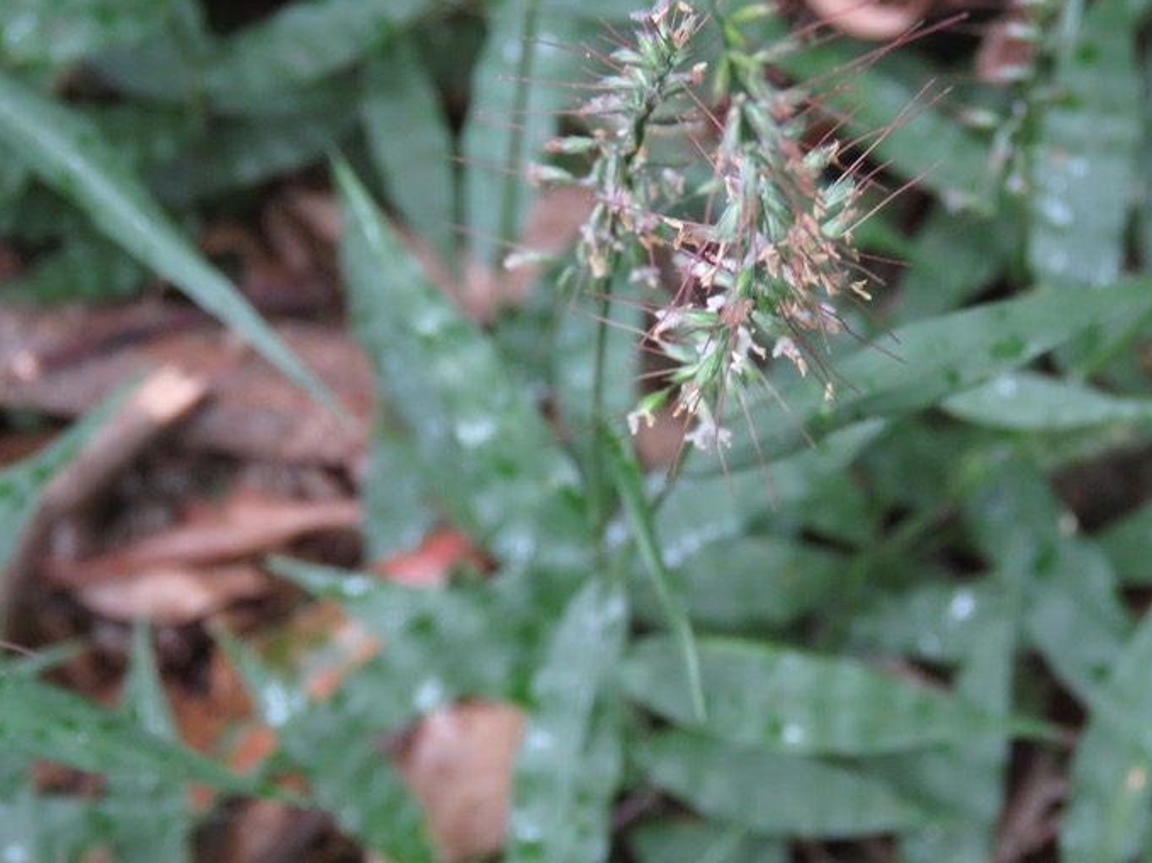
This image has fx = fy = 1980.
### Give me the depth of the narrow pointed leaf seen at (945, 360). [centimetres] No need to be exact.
25 centimetres.

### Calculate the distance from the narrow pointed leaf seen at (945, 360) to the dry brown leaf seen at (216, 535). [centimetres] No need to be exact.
17 centimetres.

